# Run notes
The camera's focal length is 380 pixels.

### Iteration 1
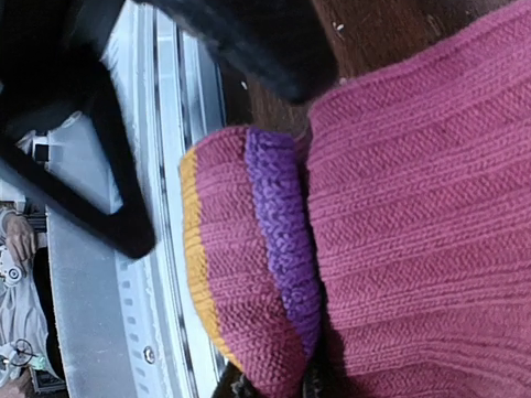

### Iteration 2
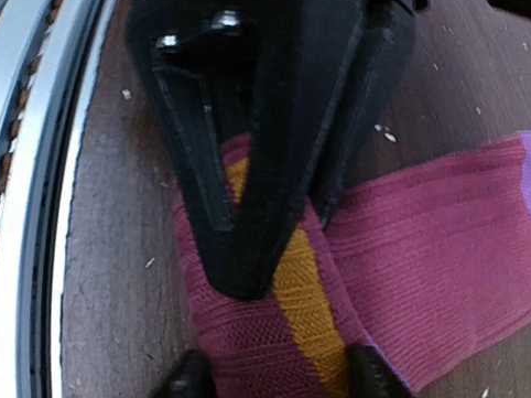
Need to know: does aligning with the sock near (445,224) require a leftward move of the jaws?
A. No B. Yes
A.
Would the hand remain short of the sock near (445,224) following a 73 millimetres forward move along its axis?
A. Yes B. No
B.
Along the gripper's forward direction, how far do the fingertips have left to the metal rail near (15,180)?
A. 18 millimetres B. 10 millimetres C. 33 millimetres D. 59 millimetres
C.
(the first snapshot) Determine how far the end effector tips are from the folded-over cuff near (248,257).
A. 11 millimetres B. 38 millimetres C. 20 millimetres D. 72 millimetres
B.
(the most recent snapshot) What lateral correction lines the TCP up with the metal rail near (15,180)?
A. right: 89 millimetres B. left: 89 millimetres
B.
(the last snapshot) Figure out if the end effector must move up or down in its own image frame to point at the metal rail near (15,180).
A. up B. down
A.
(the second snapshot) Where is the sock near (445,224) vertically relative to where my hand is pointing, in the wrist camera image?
up: 14 millimetres
